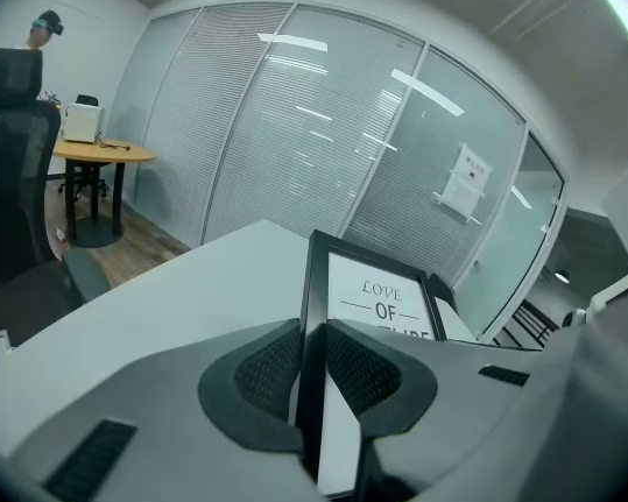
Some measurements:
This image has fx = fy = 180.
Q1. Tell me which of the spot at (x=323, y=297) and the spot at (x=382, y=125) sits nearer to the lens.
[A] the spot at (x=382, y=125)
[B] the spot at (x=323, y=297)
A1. B

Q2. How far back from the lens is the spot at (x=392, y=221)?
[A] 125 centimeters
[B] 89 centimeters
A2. A

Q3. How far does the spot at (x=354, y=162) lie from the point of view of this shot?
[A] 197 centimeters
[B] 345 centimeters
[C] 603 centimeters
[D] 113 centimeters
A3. D

